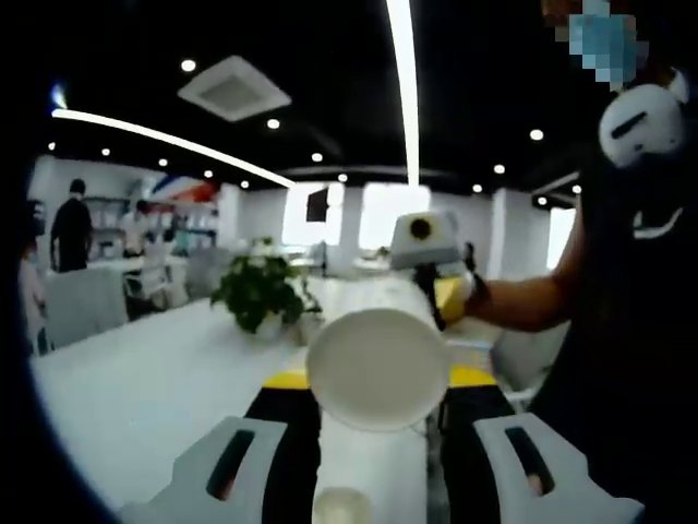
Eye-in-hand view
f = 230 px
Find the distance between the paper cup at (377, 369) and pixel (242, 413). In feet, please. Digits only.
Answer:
1.7
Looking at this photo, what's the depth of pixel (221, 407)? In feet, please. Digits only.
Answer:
1.3
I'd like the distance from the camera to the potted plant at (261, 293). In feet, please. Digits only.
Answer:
2.2
